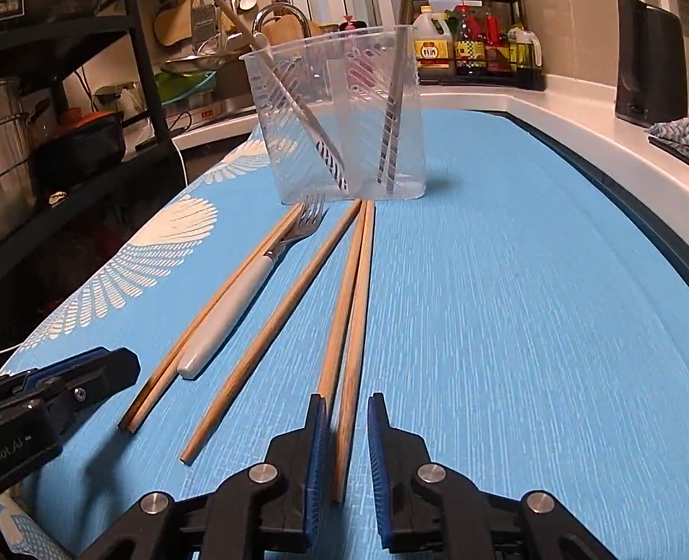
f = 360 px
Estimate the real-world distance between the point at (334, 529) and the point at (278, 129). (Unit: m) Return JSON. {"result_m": 0.313}
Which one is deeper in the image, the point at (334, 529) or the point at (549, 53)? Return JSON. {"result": "point at (549, 53)"}
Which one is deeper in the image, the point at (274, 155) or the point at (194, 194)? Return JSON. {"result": "point at (194, 194)"}
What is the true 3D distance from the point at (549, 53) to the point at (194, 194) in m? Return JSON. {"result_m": 1.024}
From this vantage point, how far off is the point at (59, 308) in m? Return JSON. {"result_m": 0.261}
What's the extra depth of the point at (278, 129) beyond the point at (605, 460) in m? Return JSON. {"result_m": 0.215}
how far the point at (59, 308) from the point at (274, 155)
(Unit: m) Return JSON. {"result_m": 0.259}
